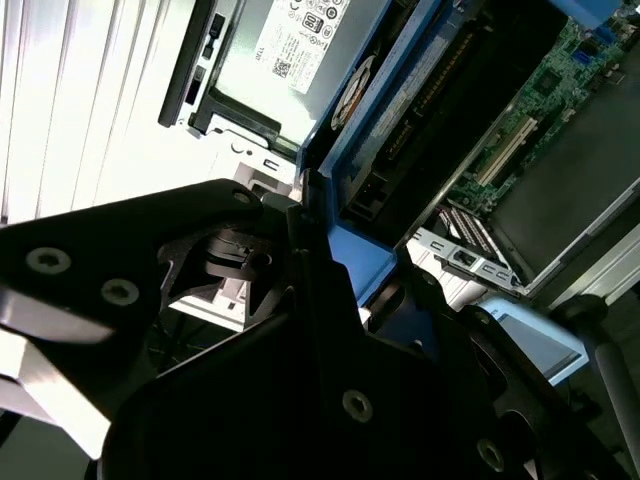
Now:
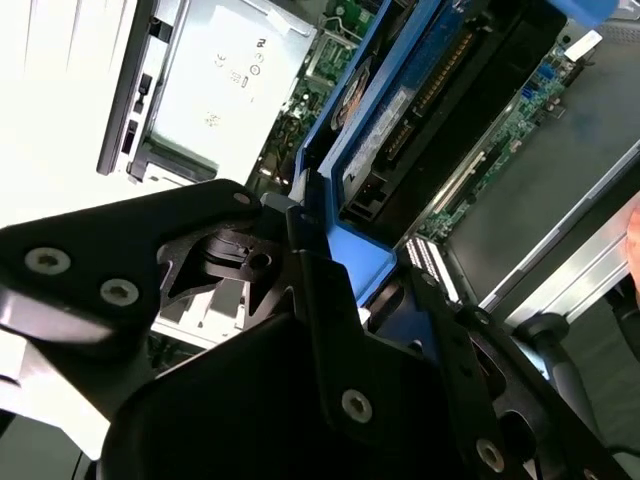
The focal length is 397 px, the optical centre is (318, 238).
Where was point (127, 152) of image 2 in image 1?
[191, 102]
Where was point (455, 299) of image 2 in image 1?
[509, 270]
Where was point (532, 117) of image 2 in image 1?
[587, 84]
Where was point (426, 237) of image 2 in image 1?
[471, 211]
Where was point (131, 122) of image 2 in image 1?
[198, 69]
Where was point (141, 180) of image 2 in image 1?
[204, 133]
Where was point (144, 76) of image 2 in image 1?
[217, 17]
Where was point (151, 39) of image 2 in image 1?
out of view
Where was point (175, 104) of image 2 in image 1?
[244, 50]
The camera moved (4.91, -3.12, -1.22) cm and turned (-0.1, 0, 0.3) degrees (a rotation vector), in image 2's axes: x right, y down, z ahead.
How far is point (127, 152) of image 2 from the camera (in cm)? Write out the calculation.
Match in image 1: (191, 102)
Lens distortion: small
Corrected for the turn = (191, 102) rotated by (0.1, 0, -0.3) degrees = (190, 102)
Disparity in x = 190 − 127 = 63 px
Pixels from centre = 190 − 318 = -128 px
Depth = (focal length × move right − pixels from centre × move ahead) ÷ disparity = (397 × 4.91 − (-128) × (-1.22)) ÷ 63 = (1949.27 − 156.16) ÷ 63 = 1793.11 ÷ 63 = 28.5 cm
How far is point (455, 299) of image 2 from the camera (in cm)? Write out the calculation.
Match in image 1: (509, 270)
Lens distortion: small
Corrected for the turn = (509, 270) rotated by (0.1, 0, -0.3) degrees = (509, 268)
Disparity in x = 509 − 455 = 54 px
Pixels from centre = 509 − 318 = 191 px
Depth = (focal length × move right − pixels from centre × move ahead) ÷ disparity = (397 × 4.91 − 191 × (-1.22)) ÷ 54 = (1949.27 − (-233.02)) ÷ 54 = 2182.29 ÷ 54 = 40.4 cm
